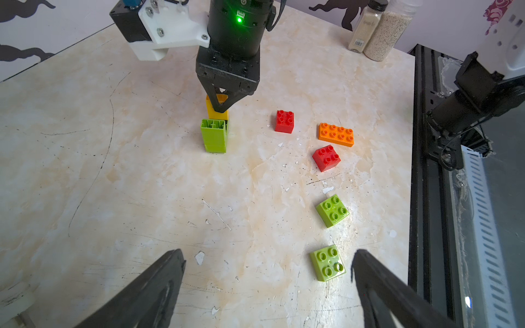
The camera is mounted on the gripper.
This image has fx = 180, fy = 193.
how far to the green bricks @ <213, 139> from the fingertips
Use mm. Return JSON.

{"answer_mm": 205}

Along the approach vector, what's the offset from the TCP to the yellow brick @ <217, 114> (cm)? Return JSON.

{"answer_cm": 23.0}

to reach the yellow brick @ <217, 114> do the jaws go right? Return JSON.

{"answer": false}

